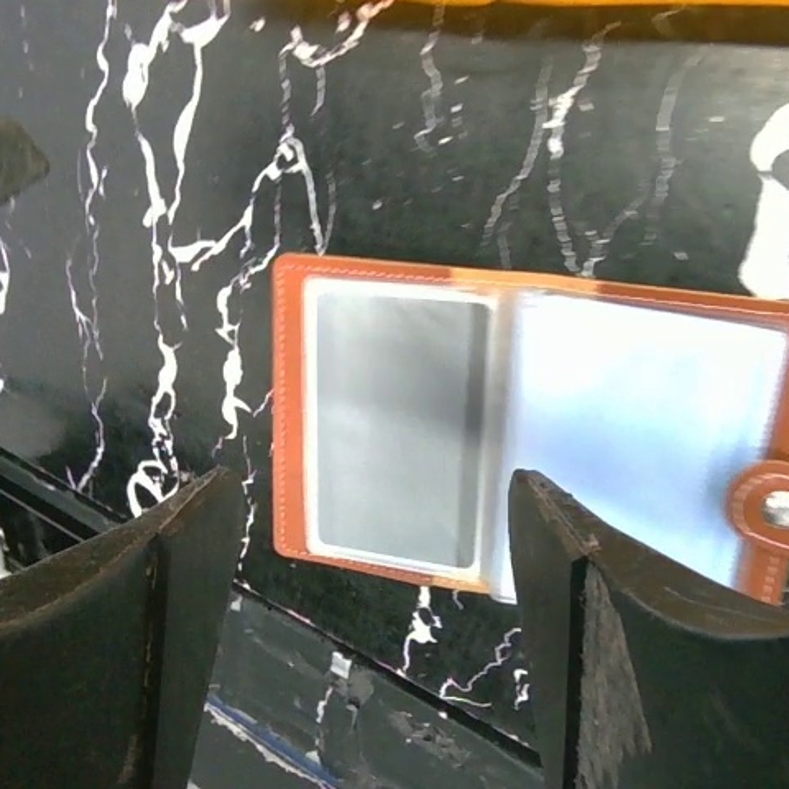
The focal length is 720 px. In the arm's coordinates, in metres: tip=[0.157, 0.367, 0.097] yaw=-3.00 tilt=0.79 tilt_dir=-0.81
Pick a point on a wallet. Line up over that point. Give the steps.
Wallet: at (466, 373)
Spot straight below the gripper: (496, 411)
Offset right in the image ≈ -0.010 m
Offset up in the image ≈ 0.010 m
Image right, in the arm's axes = (cos(yaw), sin(yaw)) = (cos(-3.00), sin(-3.00)) = (-0.990, -0.141)
Image up, in the arm's axes = (-sin(yaw), cos(yaw)) = (0.141, -0.990)
Move = offset right * image right + offset up * image up = -0.010 * (-0.990, -0.141) + 0.010 * (0.141, -0.990) = (0.011, -0.008) m
Target = tip + move = (0.157, 0.367) + (0.011, -0.008) = (0.168, 0.359) m
Distance to move = sqrt(0.011^2 + (-0.008)^2) = 0.014 m
Already lined up (within 0.02 m)? 0.014 < 0.02, so yes
